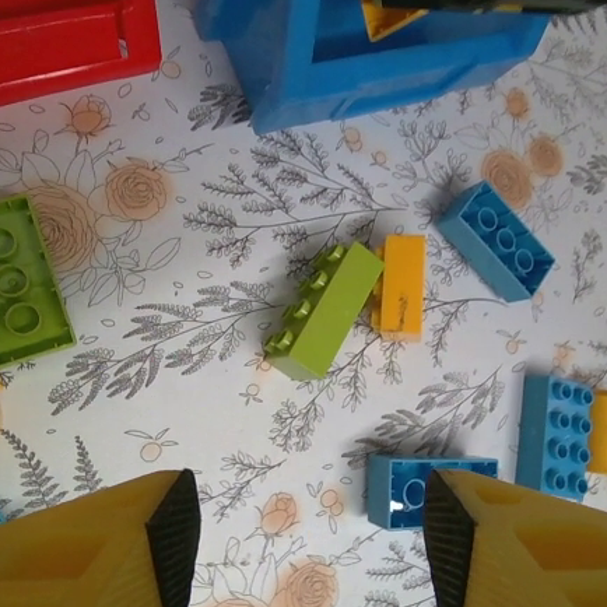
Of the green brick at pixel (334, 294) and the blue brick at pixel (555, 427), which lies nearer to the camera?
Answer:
the green brick
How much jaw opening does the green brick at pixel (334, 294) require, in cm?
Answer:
approximately 3 cm
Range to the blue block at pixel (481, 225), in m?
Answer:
approximately 0.29 m
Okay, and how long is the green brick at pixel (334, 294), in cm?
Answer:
approximately 7 cm
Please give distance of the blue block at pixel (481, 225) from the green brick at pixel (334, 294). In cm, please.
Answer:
approximately 10 cm
